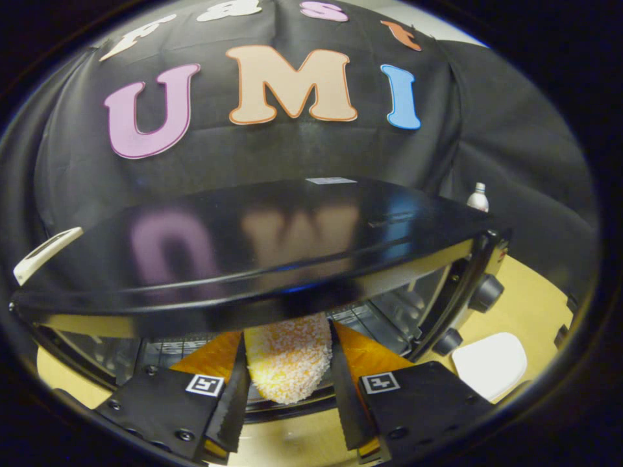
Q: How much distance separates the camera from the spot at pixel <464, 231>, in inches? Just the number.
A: 3.6
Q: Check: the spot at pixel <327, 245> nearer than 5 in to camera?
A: yep
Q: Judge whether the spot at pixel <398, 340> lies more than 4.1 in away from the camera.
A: yep
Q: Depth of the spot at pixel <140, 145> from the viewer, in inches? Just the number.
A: 14.6
